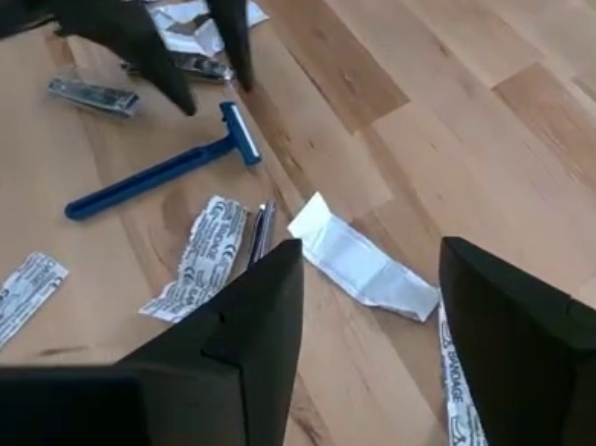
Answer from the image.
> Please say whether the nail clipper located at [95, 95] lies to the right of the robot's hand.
no
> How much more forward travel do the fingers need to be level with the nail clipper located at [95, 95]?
221 millimeters
